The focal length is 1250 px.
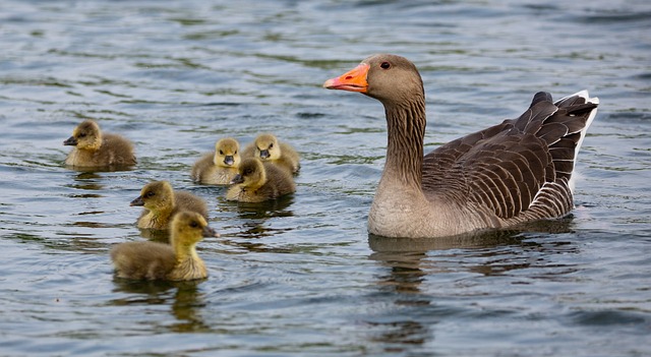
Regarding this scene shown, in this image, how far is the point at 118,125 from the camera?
16656 mm

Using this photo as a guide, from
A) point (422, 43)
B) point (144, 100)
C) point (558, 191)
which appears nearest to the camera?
point (558, 191)

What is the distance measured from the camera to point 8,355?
8.26 metres

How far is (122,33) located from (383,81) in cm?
1260

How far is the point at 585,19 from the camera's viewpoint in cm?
2275

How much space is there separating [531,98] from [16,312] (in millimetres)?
10251

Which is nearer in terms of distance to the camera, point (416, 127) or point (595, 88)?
point (416, 127)

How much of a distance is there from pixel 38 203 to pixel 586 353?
6495 millimetres

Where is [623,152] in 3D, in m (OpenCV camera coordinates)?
(3.53, -0.31, 14.85)

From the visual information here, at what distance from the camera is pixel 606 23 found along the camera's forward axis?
22.4 meters

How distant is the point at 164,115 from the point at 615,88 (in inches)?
255

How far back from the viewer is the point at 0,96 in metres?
18.2

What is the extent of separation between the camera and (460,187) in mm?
11602

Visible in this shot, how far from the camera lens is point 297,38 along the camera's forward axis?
22.2 m

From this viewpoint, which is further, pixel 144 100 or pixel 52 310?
pixel 144 100

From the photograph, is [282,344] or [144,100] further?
[144,100]

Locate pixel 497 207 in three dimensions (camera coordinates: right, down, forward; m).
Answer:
(1.60, 0.27, 11.60)

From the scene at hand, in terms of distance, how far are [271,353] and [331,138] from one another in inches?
311

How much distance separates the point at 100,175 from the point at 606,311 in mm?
7034

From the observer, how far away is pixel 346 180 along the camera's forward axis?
13.9 meters

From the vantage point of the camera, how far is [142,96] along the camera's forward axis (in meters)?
18.3

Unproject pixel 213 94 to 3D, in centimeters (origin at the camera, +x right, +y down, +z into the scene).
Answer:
(-166, -125, 1850)

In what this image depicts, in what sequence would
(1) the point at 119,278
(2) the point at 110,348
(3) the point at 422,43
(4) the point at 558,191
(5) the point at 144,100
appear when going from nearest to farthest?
(2) the point at 110,348 → (1) the point at 119,278 → (4) the point at 558,191 → (5) the point at 144,100 → (3) the point at 422,43
